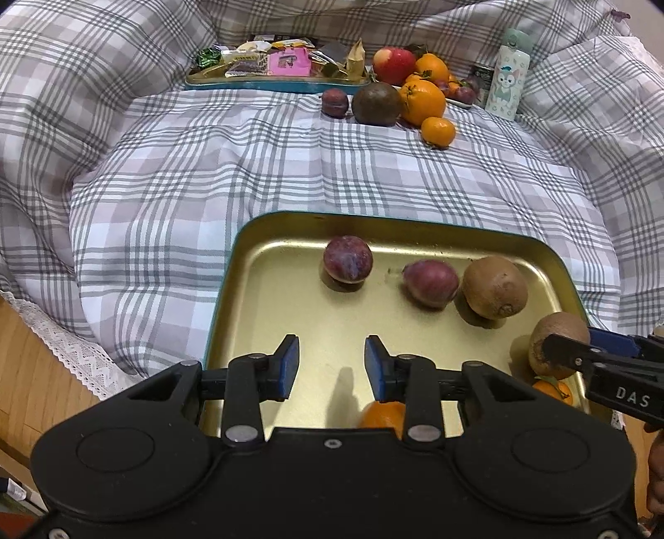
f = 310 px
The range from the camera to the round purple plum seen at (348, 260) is 9.0 inches.
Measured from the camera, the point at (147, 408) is 2.4 inches away.
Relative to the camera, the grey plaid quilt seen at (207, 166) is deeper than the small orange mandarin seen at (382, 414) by 5.3 inches.
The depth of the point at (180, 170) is 11.3 inches.
